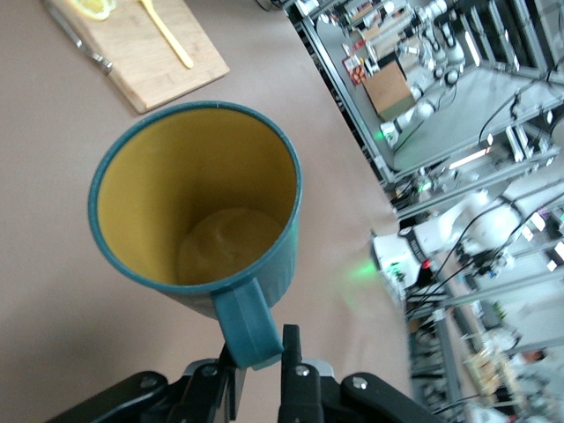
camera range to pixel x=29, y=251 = 11.1 in
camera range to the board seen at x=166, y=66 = 21.1 in
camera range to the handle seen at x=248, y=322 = 4.3 in
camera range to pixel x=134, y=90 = 17.7 in
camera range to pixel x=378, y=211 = 60.6 in
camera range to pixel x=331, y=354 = 25.2 in
